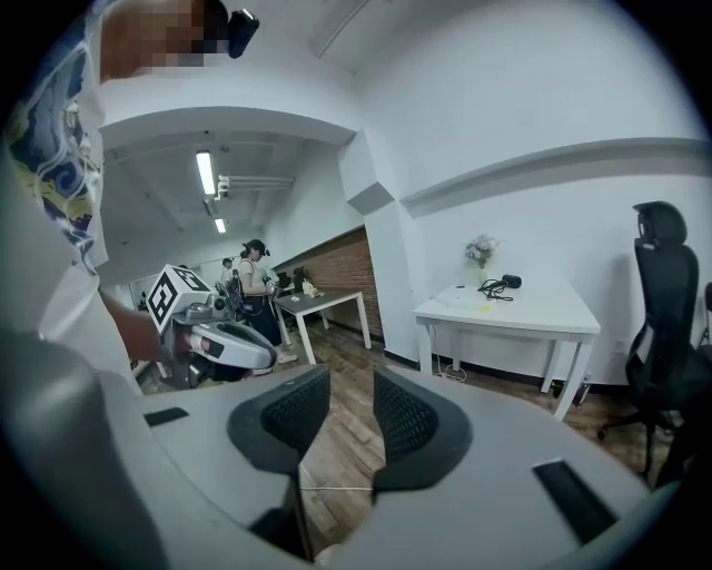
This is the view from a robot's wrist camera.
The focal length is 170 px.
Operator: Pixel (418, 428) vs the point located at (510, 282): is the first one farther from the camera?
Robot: No
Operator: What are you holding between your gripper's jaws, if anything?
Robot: Nothing, the jaws are empty
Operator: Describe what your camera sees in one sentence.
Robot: A wide-angle view past two gripper jaws shows a white-walled room with a wooden floor, tables, a black office chair, and people, one of them close by on the left with a handheld device that has a black-and-white marker cube on it.
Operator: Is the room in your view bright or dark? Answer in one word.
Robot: Bright
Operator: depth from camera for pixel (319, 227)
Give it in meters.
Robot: 2.43 meters.
